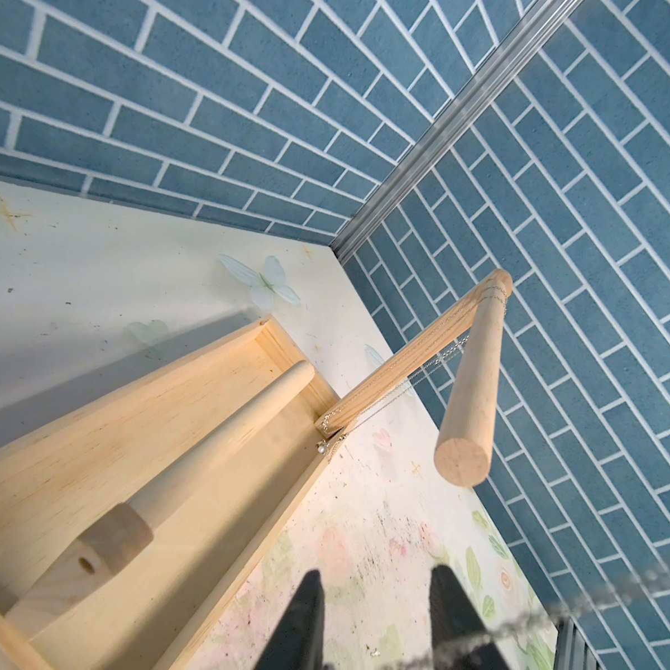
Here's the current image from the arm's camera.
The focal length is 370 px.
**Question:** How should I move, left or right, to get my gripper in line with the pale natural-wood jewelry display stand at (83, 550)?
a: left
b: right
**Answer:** a

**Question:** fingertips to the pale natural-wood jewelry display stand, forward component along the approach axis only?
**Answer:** 1.7 centimeters

